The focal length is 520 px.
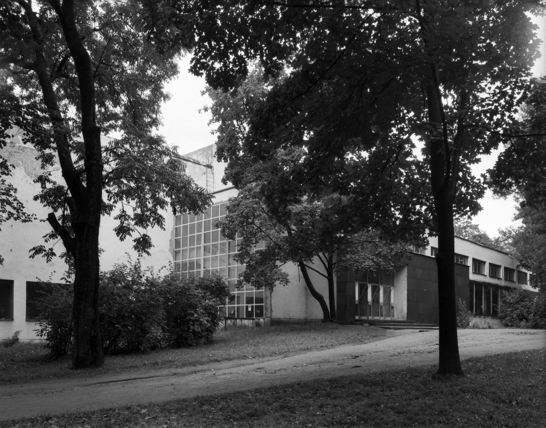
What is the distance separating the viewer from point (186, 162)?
40.6m

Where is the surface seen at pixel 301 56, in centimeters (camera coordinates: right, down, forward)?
(54, -299, 995)

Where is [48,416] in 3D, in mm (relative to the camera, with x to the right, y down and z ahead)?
(-3335, 3006, 7770)

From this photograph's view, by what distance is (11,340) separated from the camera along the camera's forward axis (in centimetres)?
2481

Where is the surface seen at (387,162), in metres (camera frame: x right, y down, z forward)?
(2.63, -1.19, 12.02)

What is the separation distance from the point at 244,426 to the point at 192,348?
1256cm

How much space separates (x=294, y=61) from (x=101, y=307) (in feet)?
36.8

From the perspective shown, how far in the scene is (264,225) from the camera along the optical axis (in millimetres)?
24609

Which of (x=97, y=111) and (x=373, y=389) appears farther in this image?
(x=97, y=111)

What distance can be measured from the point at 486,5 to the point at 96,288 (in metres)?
11.8

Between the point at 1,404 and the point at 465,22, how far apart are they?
33.4ft

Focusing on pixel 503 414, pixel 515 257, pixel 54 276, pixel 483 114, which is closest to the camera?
pixel 503 414

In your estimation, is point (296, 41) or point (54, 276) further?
point (54, 276)

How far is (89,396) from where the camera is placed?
975 centimetres

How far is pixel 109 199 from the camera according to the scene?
1825 centimetres

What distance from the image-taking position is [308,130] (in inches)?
427

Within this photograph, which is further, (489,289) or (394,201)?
(489,289)

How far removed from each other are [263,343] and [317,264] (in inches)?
493

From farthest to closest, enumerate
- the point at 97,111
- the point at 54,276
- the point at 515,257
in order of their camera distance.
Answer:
the point at 515,257 > the point at 54,276 > the point at 97,111

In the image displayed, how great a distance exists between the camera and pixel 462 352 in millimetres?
14742

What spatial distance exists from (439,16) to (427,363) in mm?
8187

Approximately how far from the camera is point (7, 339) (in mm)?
25266

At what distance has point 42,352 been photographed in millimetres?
20031
